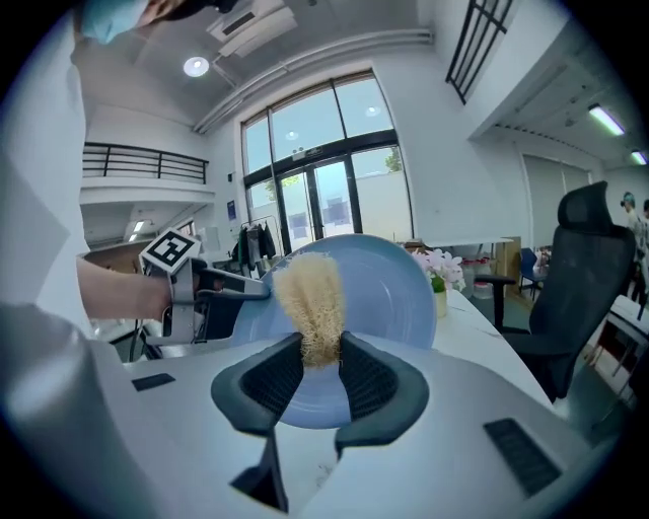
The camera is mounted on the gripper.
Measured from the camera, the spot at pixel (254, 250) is 3.09 metres away.
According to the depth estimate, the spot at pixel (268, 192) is 3.28 metres from the camera.
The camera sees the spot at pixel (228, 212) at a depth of 3.41 metres.
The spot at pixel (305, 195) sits 2.98 metres from the camera.
